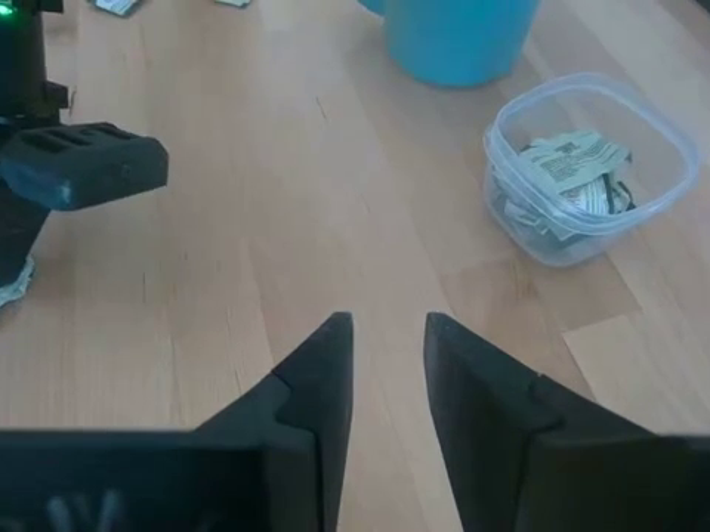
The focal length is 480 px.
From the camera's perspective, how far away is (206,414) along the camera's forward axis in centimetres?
21.7

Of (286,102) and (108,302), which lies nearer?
(108,302)

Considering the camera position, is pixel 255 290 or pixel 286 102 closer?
pixel 255 290

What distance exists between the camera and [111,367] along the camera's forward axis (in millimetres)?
228

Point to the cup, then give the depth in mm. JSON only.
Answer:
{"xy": [462, 36], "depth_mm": 295}

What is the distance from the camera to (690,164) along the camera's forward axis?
29.6 centimetres

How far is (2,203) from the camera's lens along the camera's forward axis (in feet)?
0.660

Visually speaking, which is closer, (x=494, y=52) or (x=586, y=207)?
(x=586, y=207)

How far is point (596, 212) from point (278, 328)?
16.1 centimetres

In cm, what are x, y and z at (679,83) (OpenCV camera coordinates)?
(22.3, -12.6, 33.5)

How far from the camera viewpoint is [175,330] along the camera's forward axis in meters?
0.238

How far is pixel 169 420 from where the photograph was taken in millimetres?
215

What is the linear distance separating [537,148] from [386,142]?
0.101 meters

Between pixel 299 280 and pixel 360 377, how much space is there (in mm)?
61

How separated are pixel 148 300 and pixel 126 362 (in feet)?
0.112

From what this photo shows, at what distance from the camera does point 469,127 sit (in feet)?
1.026

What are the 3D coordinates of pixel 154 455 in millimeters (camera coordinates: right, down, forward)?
(-14, 13, 33)

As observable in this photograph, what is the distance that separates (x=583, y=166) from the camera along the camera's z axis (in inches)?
9.01
